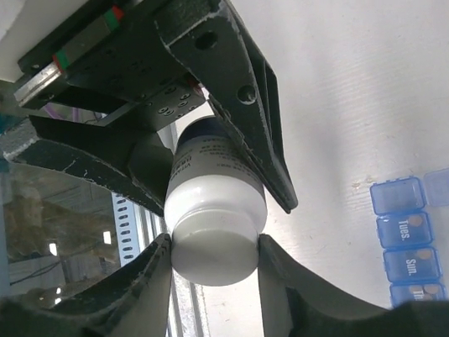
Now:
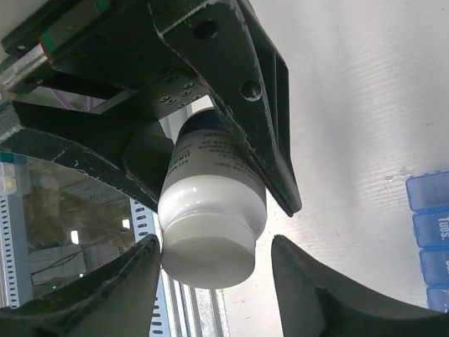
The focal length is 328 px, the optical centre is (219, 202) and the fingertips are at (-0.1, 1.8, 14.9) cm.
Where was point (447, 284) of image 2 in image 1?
[408, 281]
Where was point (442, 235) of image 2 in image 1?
[402, 237]
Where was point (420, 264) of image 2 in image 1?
[383, 263]
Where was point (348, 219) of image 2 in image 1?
[320, 224]
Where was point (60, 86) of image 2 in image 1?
[68, 101]
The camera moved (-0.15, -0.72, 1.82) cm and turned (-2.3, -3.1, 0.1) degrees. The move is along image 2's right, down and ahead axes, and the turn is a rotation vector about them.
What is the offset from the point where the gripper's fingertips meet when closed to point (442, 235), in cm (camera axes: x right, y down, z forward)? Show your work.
In image 1: (402, 237)
Lens distortion: small
With the camera's turn undone = (402, 237) rotated by (2.3, 3.1, -0.1) degrees = (425, 224)
Disparity in x = 425 - 442 = -17 px
Pixels from centre = 425 - 219 = 206 px
Depth = (focal length · move right - pixels from centre · move ahead) / disparity = (328 · (-0.15) - 206 · 1.82) / (-17) = (-49.2 - 374.92) / (-17) = -424.12 / (-17) = 24.9 cm
Right of the camera ≈ 17.2 cm
Down from the camera ≈ 2.6 cm
Offset = (right, down, depth) - fingertips = (17.2, 2.6, 24.9) - (-0.1, 1.8, 14.9) = (17.3, 0.8, 10.0) cm
Is that point where the fingertips would close? no
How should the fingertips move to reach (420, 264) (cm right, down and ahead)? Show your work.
In image 1: (383, 263)
Lens distortion: small
With the camera's turn undone = (383, 263) rotated by (2.3, 3.1, -0.1) degrees = (405, 251)
Disparity in x = 405 - 420 = -15 px
Pixels from centre = 405 - 219 = 186 px
Depth = (focal length · move right - pixels from centre · move ahead) / disparity = (328 · (-0.15) - 186 · 1.82) / (-15) = (-49.2 - 338.52) / (-15) = -387.72 / (-15) = 25.8 cm
Right of the camera ≈ 15.9 cm
Down from the camera ≈ 5.0 cm
Offset = (right, down, depth) - fingertips = (15.9, 5.0, 25.8) - (-0.1, 1.8, 14.9) = (16.0, 3.2, 10.9) cm
Is that point where the fingertips would close? no
